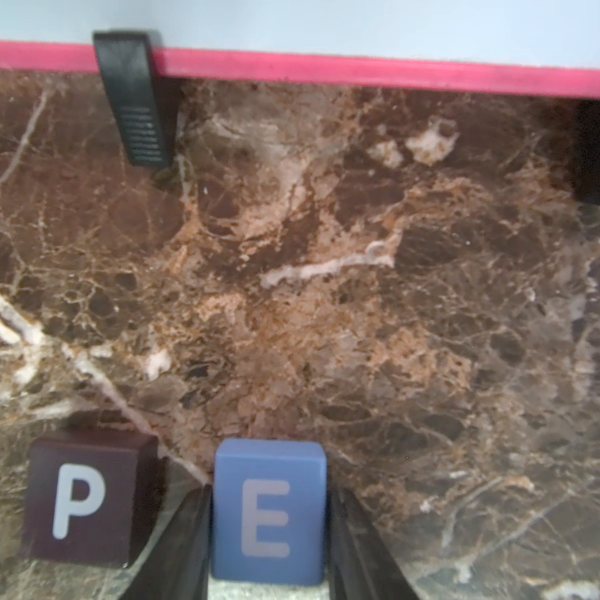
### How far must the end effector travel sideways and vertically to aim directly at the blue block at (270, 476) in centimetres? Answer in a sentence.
Move 0.0 cm right and 1.2 cm up.

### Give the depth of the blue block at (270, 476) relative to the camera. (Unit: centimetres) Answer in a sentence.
The camera is 8.7 cm from the blue block at (270, 476).

